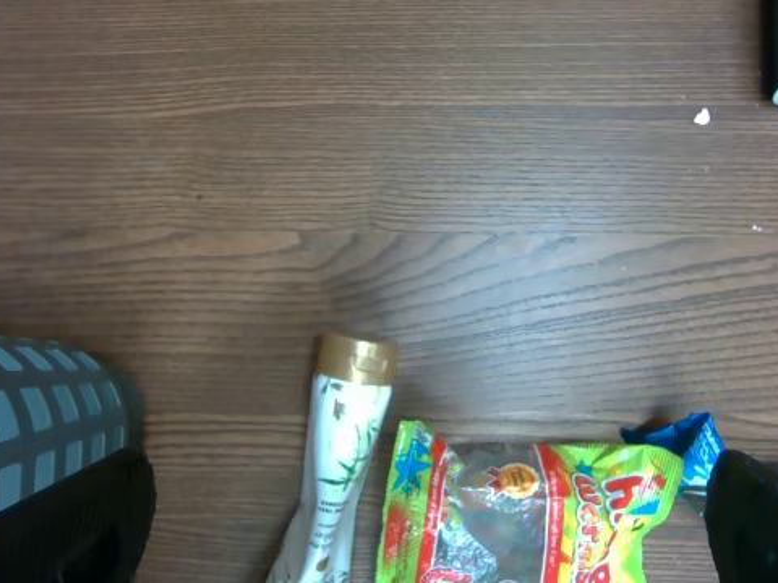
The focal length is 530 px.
Q: find the forward offset of the Haribo bag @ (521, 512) from the fingertips along the approach axis
Report lengths in meters.
A: 0.148 m.
Q: find the forward offset of the tube from the fingertips along the approach axis
Report lengths in meters.
A: 0.185 m.
Q: To line the hand up with the Haribo bag, how far left or right, and how far up or down in meters?
A: Right: 0.057 m / down: 0.177 m.
Q: If you want to line up with the tube, is it a left or a right move?
A: Left.
